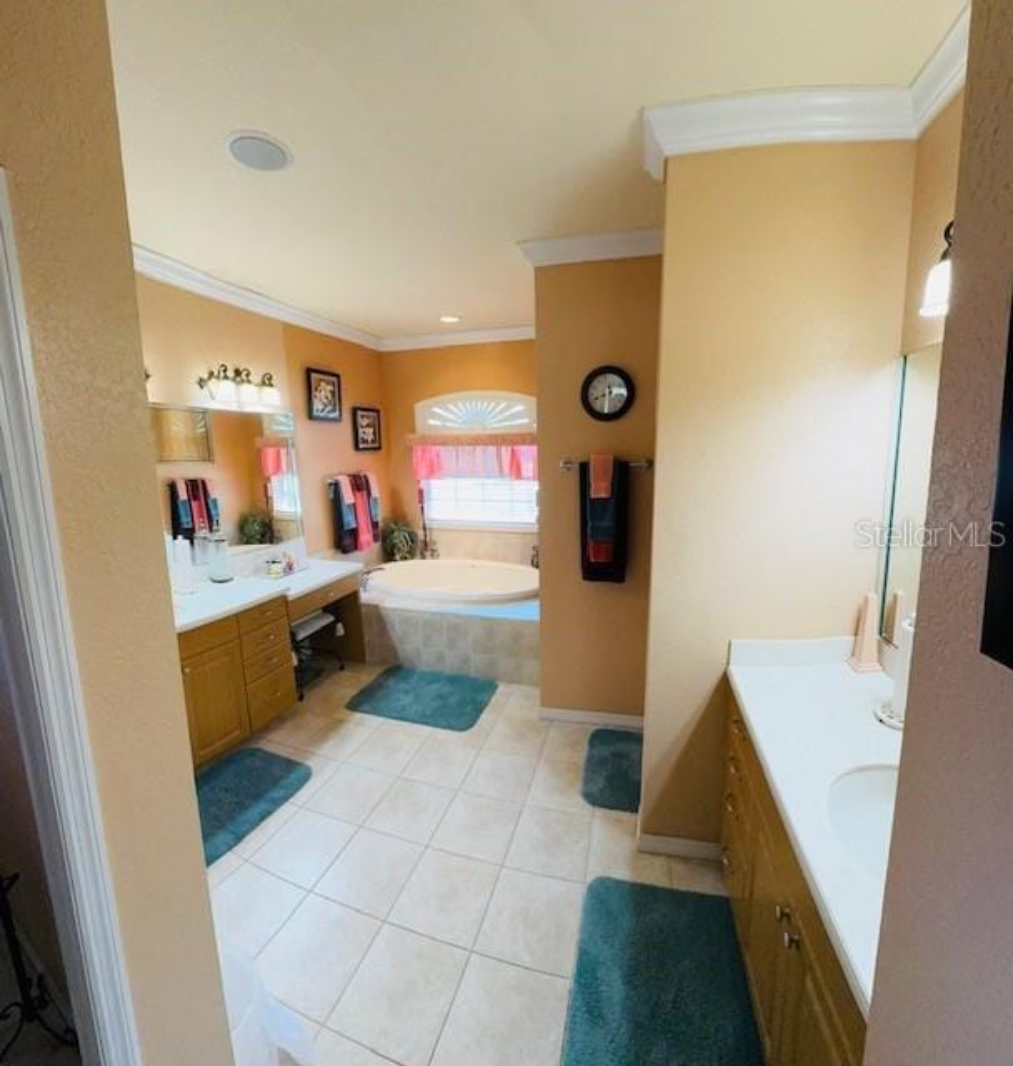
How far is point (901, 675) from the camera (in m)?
1.416
